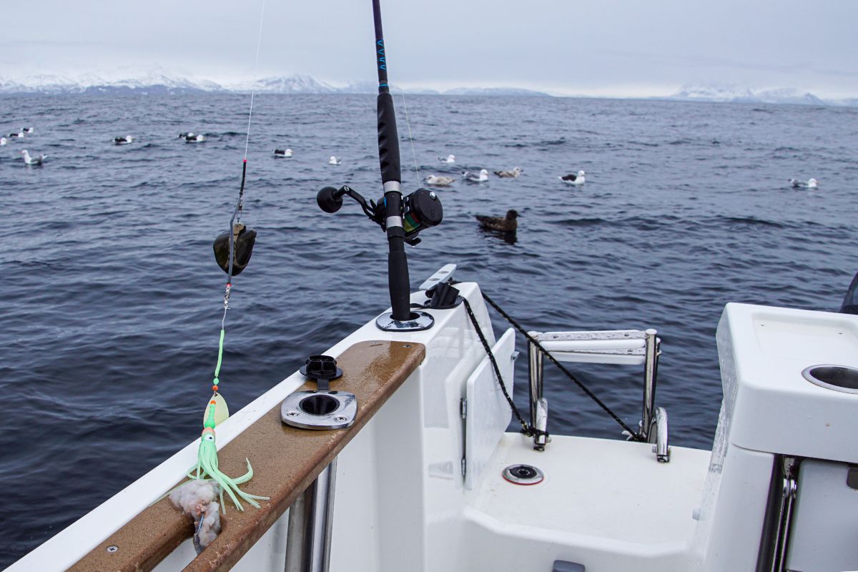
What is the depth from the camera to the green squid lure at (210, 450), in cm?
151.5
